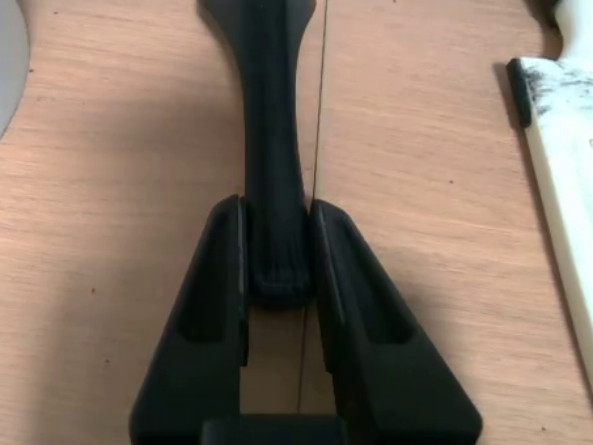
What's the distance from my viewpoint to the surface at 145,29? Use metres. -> 0.186 m
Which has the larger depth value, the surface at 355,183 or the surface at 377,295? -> the surface at 355,183
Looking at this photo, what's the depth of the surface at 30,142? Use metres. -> 0.146 m
